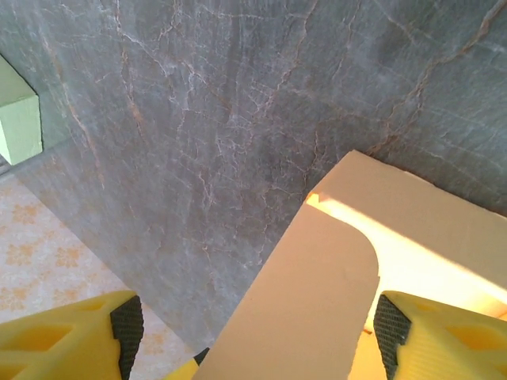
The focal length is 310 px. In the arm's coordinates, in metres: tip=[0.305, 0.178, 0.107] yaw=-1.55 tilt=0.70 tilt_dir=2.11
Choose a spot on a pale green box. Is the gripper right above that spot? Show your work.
Pale green box: at (20, 114)
Where the gripper would land: (278, 276)
Error right in the image ≈ -0.366 m
Error up in the image ≈ -0.090 m, ignoring height (the point only appears above the landing spot because of the viewpoint)
Image right, in the arm's axes = (cos(yaw), sin(yaw)) = (cos(-1.55), sin(-1.55)) = (0.021, -1.000)
Image up, in the arm's axes = (-sin(yaw), cos(yaw)) = (1.000, 0.021)
Move = error right × image right + error up × image up = -0.366 × (0.021, -1.000) + (-0.090) × (1.000, 0.021) = (-0.098, 0.364) m
Target = tip + move = (0.305, 0.178) + (-0.098, 0.364) = (0.207, 0.542) m
Distance to move = √((-0.098)² + 0.364²) = 0.377 m
Lined up (within 0.02 m)? 0.377 ≥ 0.02, so no
